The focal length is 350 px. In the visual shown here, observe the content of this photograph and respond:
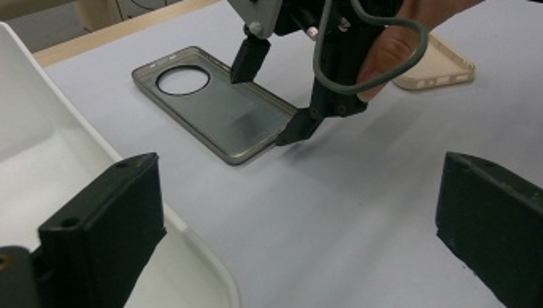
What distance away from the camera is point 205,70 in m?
0.357

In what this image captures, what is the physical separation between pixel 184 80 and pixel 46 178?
154 millimetres

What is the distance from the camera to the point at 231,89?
333mm

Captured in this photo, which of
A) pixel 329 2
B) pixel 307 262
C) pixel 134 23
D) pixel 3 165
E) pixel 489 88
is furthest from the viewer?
pixel 134 23

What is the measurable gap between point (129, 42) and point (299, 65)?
0.211 metres

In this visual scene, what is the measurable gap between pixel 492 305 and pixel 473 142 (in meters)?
0.136

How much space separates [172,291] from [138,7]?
2.243m

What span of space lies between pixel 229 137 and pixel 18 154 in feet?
0.553

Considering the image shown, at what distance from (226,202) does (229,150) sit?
0.171ft

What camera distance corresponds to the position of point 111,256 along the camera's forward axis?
7.1cm

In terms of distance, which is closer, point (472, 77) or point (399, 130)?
point (399, 130)

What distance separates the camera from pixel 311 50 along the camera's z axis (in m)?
0.389

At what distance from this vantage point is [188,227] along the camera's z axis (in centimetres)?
9.8

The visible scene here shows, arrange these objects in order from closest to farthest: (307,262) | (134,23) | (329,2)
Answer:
1. (329,2)
2. (307,262)
3. (134,23)

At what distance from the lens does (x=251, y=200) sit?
0.778 feet

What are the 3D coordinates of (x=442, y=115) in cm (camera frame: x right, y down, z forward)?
(15.0, -3.4, 30.0)

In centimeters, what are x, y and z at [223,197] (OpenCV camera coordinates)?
(-3.3, 3.0, 23.9)

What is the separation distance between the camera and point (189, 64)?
370mm

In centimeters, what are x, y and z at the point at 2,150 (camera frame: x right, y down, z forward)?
(-21.2, -0.3, 26.9)

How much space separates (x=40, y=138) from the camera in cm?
28.2

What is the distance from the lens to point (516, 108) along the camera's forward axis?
0.996 feet

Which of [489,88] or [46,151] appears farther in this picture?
[489,88]

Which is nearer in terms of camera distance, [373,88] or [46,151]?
[373,88]
